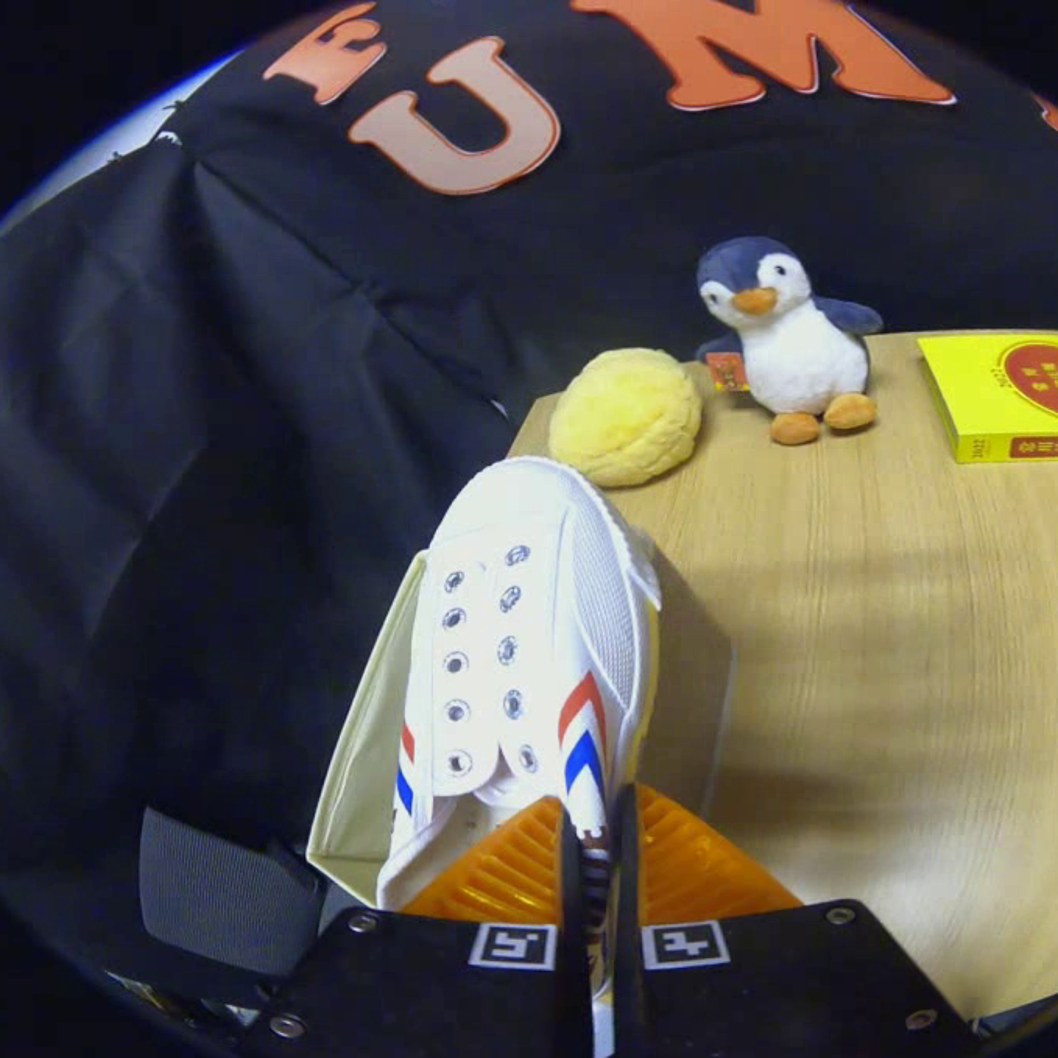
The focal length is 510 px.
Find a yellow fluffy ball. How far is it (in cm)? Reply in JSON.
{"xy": [625, 410], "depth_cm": 44.9}
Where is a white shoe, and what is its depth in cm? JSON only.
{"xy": [536, 610], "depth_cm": 15.4}
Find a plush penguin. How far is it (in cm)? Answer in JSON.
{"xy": [792, 337], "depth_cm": 38.4}
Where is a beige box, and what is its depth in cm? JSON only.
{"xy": [695, 652], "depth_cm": 30.4}
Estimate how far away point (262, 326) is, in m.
0.64
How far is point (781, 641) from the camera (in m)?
0.37
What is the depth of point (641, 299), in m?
0.68
